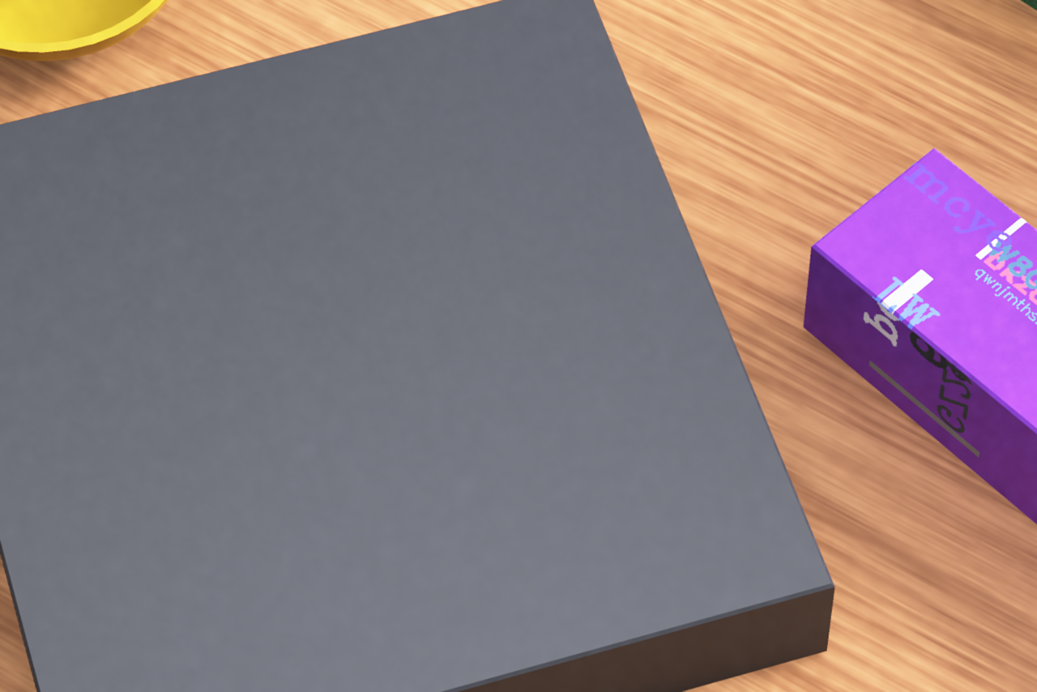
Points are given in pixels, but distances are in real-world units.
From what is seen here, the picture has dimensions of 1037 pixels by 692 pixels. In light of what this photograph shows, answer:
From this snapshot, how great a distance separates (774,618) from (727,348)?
0.243 ft

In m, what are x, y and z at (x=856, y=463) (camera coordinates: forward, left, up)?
(0.929, -0.087, -0.030)

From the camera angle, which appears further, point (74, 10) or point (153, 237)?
point (74, 10)

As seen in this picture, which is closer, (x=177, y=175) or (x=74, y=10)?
(x=177, y=175)

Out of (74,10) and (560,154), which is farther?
(74,10)

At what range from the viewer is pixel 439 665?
2.820 feet

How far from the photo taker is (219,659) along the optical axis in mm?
861

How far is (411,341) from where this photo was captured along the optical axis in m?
0.911

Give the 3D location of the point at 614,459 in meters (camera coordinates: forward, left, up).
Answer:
(0.891, -0.024, -0.028)

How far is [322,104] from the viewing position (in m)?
0.953

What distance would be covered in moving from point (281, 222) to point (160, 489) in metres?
0.085

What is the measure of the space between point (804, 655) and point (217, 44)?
0.820 feet

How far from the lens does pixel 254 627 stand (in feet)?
2.840

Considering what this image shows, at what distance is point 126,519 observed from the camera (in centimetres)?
88.3

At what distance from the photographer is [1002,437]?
0.904 metres

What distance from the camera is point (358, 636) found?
2.835 ft

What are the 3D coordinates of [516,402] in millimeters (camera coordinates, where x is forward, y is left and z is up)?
(900, 1, -14)

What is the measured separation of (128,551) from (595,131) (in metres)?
0.171

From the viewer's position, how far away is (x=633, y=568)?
87.4 cm

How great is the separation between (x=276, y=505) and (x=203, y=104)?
12.6cm

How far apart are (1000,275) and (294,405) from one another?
182 millimetres
